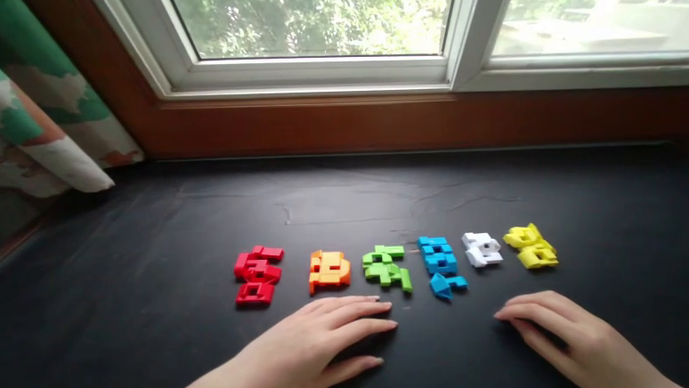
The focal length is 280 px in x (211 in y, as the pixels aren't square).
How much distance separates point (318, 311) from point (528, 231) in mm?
311

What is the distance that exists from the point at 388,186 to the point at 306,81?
0.313 meters

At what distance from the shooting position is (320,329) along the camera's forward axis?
24.3cm

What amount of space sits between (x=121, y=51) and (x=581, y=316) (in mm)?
725

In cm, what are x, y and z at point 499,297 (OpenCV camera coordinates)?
(17.9, 15.7, 30.3)

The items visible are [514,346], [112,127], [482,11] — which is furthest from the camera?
[112,127]

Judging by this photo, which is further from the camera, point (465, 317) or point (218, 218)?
point (218, 218)

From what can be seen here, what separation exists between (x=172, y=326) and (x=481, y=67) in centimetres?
65.0

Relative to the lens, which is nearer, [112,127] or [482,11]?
[482,11]

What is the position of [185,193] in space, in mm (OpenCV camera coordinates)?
(-274, -1, 502)

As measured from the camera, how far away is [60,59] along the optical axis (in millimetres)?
413

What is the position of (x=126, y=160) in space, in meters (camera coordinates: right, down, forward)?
(-0.411, -0.085, 0.558)

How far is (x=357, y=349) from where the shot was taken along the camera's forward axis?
252mm

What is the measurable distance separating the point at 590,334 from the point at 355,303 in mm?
201

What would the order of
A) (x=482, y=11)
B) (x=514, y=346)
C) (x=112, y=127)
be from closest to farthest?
1. (x=514, y=346)
2. (x=482, y=11)
3. (x=112, y=127)

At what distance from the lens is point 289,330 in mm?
252

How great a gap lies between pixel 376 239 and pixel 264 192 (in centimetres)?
22.8

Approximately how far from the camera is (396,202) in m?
0.449

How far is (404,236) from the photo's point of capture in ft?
1.266

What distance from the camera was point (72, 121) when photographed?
0.477 meters

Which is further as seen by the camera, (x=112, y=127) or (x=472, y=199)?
(x=112, y=127)

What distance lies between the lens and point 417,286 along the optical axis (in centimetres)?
32.0

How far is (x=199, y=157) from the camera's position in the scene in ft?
2.026
